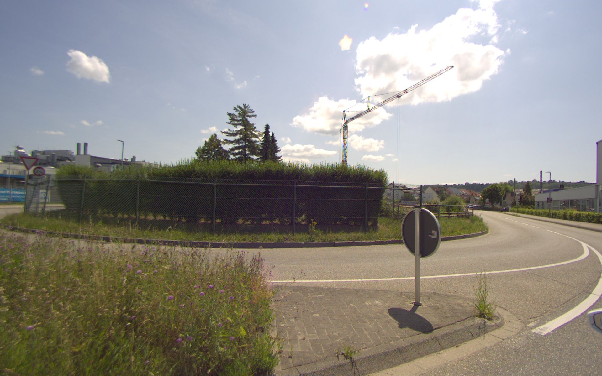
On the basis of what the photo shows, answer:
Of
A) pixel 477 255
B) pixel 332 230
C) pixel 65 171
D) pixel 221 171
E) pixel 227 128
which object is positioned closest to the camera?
pixel 477 255

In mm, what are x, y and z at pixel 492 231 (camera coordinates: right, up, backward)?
(9471, -2000, -15467)

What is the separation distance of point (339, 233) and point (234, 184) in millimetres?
4573

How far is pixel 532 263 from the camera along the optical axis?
6922 millimetres

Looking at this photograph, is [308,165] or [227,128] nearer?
[308,165]

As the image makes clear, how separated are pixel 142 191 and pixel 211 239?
5.28 meters

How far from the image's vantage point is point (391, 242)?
10583 millimetres

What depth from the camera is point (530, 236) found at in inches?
545

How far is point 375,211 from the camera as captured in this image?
47.5ft

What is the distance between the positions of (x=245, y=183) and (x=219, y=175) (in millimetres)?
1098

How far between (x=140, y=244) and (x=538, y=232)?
57.8 ft

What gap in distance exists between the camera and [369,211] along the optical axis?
47.1ft

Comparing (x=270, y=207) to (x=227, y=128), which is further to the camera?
(x=227, y=128)

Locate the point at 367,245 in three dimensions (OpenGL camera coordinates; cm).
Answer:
(207, -171, -996)

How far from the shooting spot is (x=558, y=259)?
7651 millimetres

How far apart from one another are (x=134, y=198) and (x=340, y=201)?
803cm

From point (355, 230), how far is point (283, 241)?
335 cm

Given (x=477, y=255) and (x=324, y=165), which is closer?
(x=477, y=255)

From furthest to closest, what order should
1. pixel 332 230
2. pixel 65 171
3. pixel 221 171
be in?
pixel 65 171
pixel 221 171
pixel 332 230

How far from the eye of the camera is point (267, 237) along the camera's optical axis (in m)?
10.3

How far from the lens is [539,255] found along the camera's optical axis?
27.2ft

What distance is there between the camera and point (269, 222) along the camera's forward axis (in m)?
12.6

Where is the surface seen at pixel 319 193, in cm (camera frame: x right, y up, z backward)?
(67, -15, -1301)
